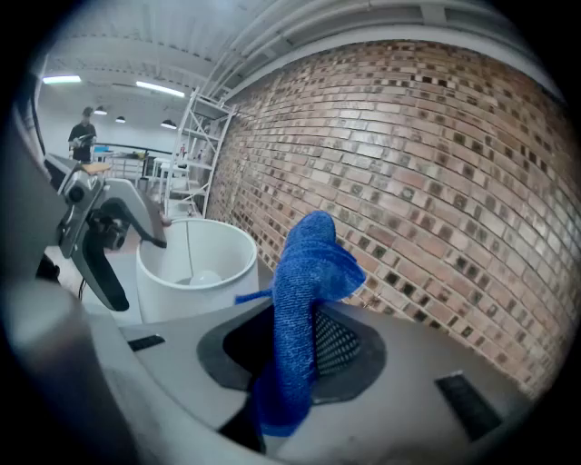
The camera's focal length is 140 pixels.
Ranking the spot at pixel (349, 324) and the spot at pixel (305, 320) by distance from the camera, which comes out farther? The spot at pixel (305, 320)
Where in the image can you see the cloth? (304, 291)
